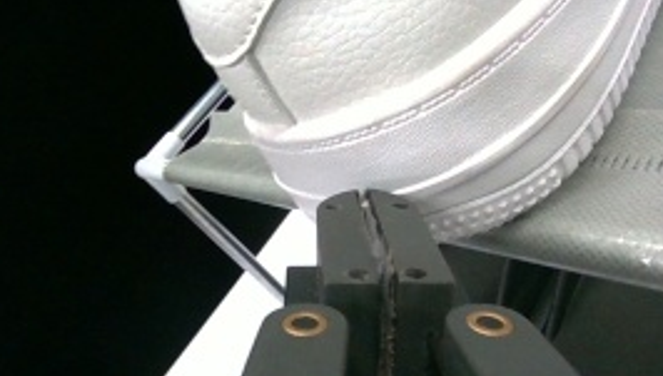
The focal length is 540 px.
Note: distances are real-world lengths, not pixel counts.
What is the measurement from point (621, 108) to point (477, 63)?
0.058 meters

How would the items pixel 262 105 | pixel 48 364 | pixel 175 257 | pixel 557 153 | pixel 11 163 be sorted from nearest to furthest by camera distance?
pixel 557 153
pixel 262 105
pixel 11 163
pixel 48 364
pixel 175 257

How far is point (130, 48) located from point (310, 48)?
1.025 metres

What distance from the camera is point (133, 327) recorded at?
1122 mm

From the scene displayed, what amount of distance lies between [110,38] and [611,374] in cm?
101.5

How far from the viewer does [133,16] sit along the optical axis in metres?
1.035

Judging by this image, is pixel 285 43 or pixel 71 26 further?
pixel 71 26

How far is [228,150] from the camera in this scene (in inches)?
9.37

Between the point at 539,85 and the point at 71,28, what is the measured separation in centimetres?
104.4

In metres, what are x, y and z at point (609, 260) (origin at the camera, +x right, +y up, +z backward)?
(0.055, -0.014, -0.108)

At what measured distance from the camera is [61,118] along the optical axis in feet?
3.220

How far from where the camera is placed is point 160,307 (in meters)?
1.155

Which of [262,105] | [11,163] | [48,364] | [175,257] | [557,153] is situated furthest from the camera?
[175,257]

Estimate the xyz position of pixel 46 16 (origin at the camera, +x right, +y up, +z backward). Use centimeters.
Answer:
(-50.2, 30.2, -94.2)

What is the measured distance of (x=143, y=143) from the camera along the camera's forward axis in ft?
3.561

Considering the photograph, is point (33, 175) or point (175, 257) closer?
point (33, 175)

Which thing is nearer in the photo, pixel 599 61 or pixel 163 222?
pixel 599 61

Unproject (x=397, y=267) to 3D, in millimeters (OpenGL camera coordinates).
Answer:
(10, -12, -83)

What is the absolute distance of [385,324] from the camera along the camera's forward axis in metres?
0.083

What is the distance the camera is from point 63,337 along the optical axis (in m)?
1.037

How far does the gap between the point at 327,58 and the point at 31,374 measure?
1.128m

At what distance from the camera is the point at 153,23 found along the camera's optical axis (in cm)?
106.1
